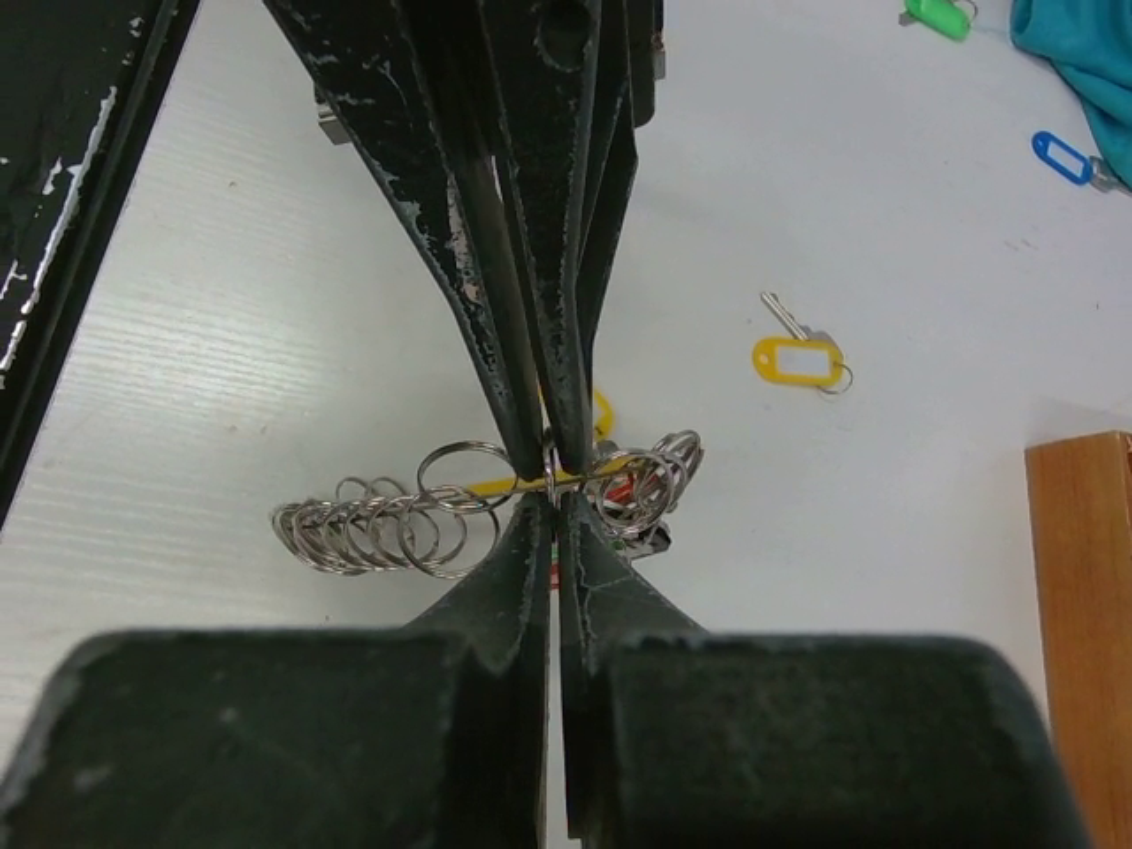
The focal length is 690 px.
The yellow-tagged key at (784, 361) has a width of 22 millimetres.
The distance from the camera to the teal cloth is 446 millimetres.
